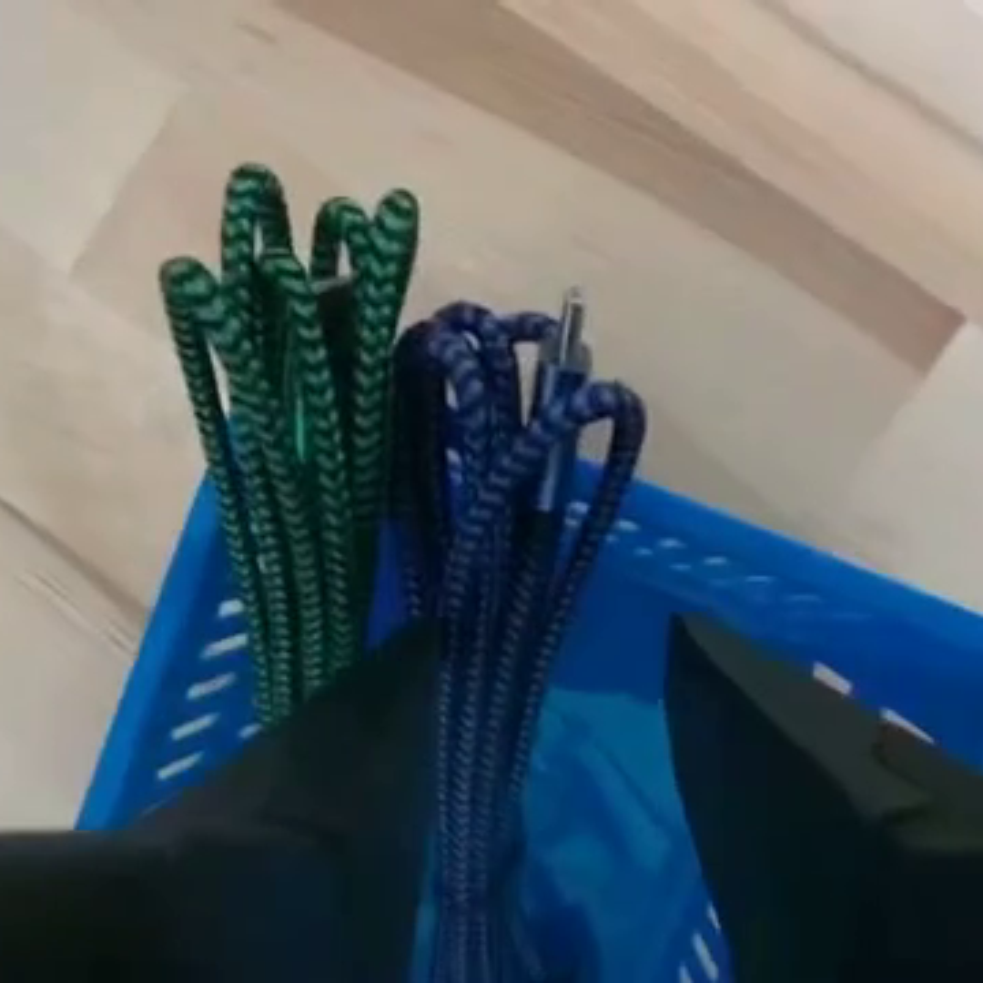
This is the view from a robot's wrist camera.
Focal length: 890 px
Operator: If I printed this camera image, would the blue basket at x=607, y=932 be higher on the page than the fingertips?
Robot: no
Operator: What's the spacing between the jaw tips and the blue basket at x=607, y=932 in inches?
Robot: 4 inches
